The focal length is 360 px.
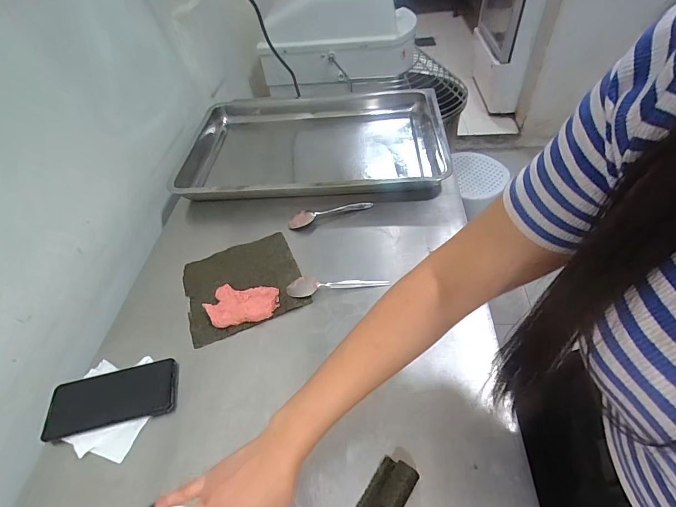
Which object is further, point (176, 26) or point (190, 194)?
point (176, 26)

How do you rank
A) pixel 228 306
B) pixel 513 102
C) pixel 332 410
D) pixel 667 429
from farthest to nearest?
pixel 513 102 > pixel 228 306 > pixel 332 410 > pixel 667 429

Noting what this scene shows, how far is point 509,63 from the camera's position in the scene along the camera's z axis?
1.855 m

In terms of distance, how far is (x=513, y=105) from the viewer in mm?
2008

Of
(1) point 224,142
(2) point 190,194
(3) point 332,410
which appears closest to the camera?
(3) point 332,410

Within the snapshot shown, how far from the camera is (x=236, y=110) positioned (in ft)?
3.190

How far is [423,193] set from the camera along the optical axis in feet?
2.396

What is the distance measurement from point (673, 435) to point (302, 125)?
0.966 m

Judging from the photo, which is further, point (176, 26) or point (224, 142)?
point (224, 142)

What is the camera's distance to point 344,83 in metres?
1.186

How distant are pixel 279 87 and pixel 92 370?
1.040 metres

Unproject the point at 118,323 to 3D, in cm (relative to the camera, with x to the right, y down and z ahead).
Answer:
(-35.7, 11.5, 58.5)

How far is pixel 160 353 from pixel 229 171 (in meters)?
0.746

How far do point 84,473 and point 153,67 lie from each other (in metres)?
0.867

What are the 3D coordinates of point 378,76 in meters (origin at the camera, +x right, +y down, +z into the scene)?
(0.133, -0.580, 1.171)

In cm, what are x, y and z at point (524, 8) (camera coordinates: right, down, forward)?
(85.7, -113.0, 164.8)

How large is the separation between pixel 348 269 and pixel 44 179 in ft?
1.737

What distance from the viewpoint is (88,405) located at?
1.594ft

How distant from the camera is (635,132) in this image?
178 millimetres

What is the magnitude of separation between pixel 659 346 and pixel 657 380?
0.051 ft

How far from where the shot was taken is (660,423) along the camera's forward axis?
6.56 inches

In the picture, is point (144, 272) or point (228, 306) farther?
point (144, 272)

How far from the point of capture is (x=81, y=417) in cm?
47.4
